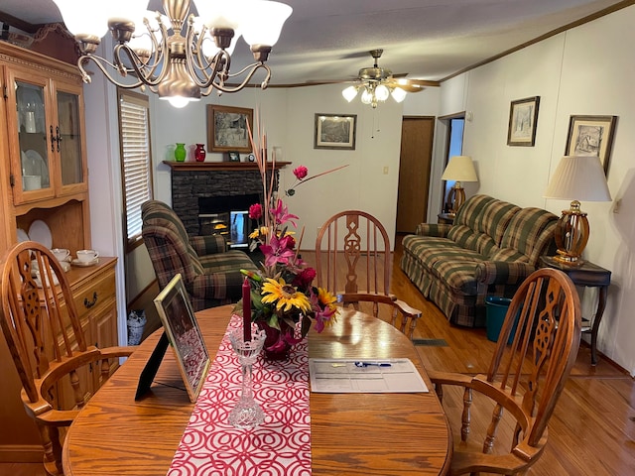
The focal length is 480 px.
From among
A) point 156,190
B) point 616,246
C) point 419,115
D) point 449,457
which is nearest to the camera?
point 449,457

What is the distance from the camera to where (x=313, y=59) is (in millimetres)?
4391

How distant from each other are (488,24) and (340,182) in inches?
129

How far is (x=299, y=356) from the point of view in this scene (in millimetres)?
1690

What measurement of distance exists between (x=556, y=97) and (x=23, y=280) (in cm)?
422

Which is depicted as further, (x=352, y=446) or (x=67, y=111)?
(x=67, y=111)

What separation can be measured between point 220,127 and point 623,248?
4.38 metres

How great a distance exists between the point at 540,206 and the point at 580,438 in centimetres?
238

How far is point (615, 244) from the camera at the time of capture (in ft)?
11.1

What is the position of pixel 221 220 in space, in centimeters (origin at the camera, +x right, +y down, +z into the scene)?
(-118, -21, 589)

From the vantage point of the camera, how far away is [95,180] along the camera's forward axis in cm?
268

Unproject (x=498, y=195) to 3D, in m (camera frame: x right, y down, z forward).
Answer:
(1.98, -0.46, 5.25)

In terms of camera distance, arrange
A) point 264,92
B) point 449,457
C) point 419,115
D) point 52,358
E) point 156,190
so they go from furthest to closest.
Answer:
point 419,115
point 264,92
point 156,190
point 52,358
point 449,457

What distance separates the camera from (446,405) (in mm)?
2768

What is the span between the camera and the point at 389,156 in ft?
21.6

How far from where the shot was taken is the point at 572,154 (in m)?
3.84

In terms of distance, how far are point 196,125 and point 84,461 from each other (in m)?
4.94

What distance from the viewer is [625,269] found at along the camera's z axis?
328cm

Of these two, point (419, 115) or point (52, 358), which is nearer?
point (52, 358)

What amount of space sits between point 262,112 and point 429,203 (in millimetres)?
3115

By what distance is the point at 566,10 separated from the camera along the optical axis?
3.44 meters

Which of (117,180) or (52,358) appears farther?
(117,180)

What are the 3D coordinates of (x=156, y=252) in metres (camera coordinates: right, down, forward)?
(-1.06, 0.09, 3.16)
